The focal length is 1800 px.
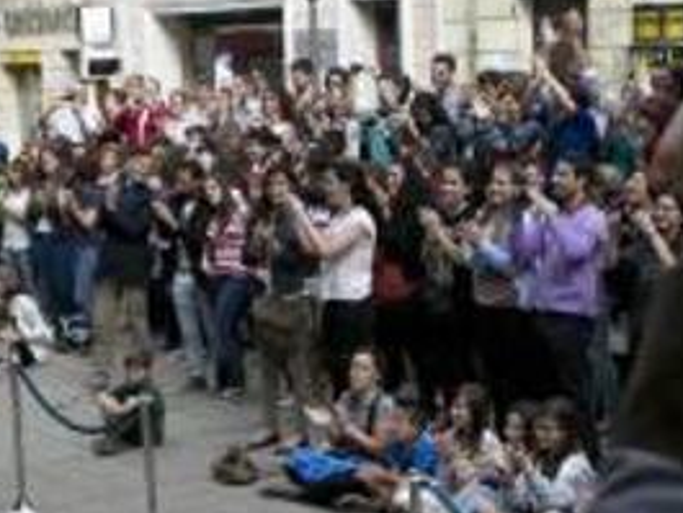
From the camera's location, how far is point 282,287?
39.9 feet

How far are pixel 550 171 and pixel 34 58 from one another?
26548 millimetres

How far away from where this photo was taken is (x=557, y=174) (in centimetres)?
1126

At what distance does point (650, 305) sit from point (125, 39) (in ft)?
109

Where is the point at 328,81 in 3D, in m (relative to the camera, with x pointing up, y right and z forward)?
(1.64, -0.13, 17.10)

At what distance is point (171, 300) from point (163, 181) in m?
1.07

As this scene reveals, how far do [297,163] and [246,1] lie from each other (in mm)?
17114

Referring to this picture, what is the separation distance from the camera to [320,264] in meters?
11.9

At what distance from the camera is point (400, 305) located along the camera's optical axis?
12.0m

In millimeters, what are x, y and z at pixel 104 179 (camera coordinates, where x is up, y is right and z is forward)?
(671, -2063, 15621)

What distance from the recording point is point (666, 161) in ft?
3.53

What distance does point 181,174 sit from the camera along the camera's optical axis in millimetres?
14666

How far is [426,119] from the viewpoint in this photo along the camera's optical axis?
14.8 m

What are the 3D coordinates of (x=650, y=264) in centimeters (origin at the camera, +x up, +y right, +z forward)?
(-5, 179, 1063)

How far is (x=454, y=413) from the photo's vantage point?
34.7ft

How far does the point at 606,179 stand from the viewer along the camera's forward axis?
11619 mm
